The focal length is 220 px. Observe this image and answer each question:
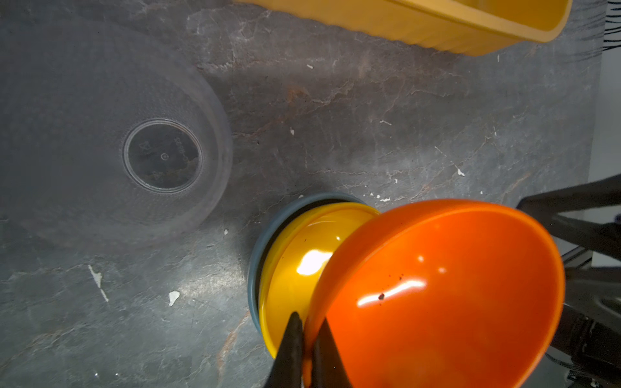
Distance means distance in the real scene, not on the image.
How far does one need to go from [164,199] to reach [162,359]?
0.112 m

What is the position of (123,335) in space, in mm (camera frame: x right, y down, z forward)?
(-127, 89, 149)

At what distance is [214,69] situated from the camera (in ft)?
0.503

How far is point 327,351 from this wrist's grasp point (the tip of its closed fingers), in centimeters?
2.6

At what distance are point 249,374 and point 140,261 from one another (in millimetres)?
128

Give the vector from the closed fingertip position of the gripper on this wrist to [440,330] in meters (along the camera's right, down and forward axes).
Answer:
(0.075, 0.019, 0.027)

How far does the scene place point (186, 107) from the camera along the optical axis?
0.149 meters

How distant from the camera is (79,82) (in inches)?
4.98

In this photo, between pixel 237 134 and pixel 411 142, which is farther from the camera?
pixel 411 142

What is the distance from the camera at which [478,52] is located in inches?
8.97

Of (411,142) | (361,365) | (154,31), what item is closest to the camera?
(361,365)

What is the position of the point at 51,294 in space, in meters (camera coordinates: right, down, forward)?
(-0.156, 0.055, 0.132)

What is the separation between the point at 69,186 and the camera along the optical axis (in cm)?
13.0

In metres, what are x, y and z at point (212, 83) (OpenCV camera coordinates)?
(-0.068, -0.075, 0.154)

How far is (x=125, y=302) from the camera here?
0.483 feet

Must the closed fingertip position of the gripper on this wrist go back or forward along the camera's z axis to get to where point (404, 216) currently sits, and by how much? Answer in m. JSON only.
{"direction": "back", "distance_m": 0.018}

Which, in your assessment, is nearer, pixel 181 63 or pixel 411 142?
pixel 181 63

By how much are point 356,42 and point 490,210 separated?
18.2 cm

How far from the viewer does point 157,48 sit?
13.9 centimetres

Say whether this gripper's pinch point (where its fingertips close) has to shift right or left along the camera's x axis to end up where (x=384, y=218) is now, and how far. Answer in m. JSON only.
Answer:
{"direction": "right", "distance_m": 0.029}

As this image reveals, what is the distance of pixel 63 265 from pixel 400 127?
286 mm

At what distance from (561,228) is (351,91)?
17.0cm

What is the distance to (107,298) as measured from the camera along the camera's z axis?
143 mm

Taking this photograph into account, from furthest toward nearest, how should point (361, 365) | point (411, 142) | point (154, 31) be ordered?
point (411, 142) > point (154, 31) > point (361, 365)

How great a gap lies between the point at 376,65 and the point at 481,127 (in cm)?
18.1

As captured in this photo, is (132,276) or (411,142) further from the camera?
(411,142)

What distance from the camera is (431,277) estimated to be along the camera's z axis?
0.397 ft
